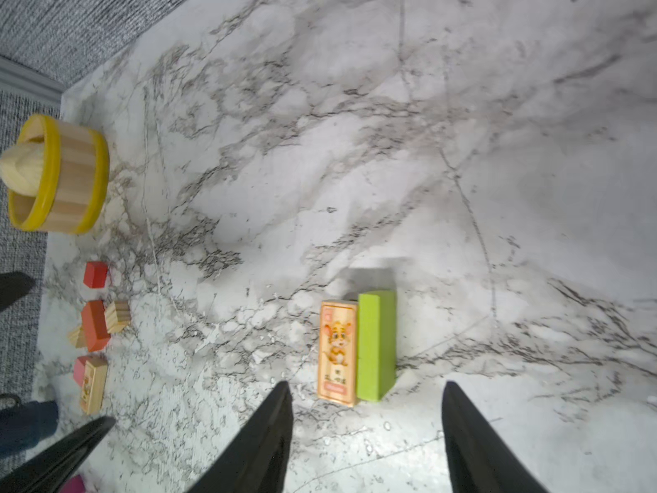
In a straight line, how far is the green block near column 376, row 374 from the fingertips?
0.078 m

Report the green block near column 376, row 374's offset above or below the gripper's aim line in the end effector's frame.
0.056 m down

